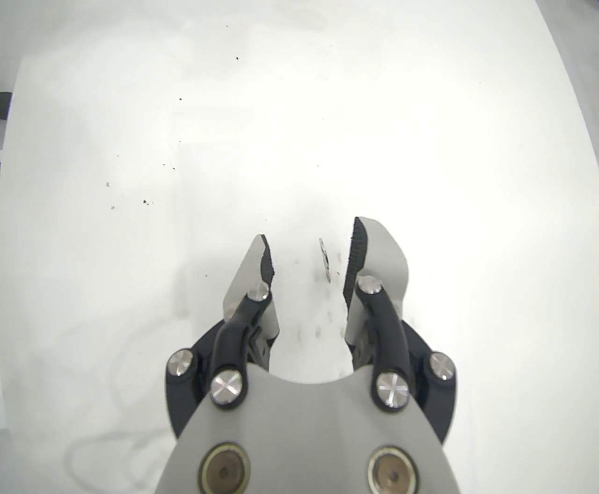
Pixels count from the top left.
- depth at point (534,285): 7.3 inches
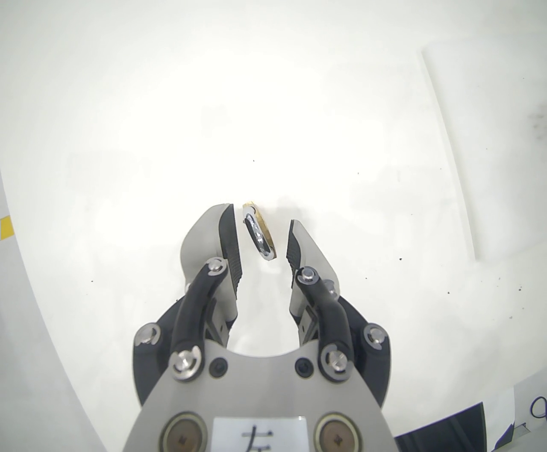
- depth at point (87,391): 7.8 inches
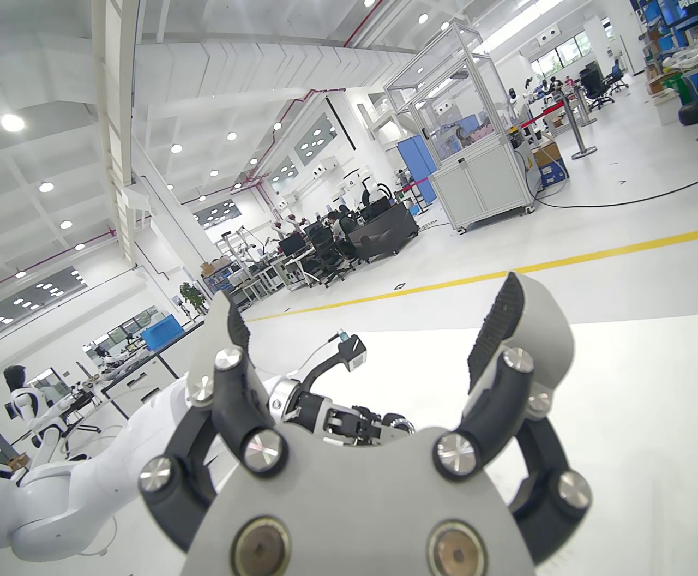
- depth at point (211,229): 226.0 inches
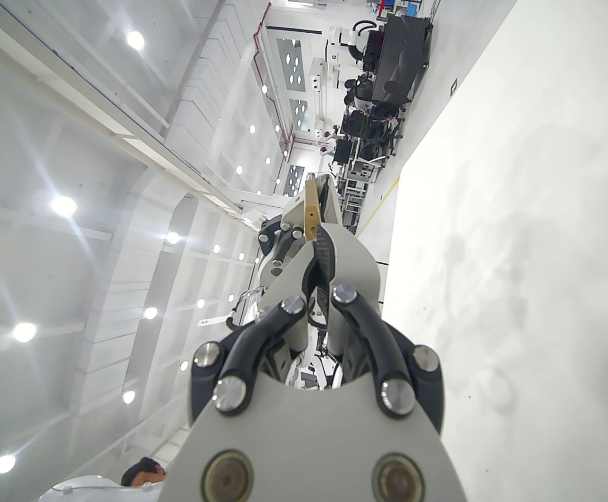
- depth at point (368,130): 155.2 inches
